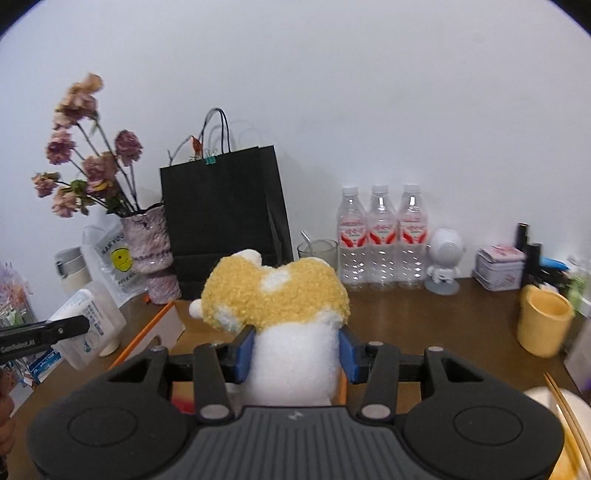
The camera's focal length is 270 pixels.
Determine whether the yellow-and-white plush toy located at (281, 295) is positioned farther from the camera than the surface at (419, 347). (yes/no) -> no
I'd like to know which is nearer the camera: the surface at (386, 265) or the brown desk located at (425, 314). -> brown desk located at (425, 314)
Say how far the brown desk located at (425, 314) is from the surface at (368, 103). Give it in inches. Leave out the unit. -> 16.8
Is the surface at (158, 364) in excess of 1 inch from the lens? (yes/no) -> yes
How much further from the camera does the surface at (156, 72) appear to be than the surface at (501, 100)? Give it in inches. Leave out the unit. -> 4.2
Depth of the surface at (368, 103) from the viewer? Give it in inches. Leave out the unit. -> 18.4
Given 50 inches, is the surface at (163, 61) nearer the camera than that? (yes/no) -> yes
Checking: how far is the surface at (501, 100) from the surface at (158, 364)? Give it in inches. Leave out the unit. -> 27.6
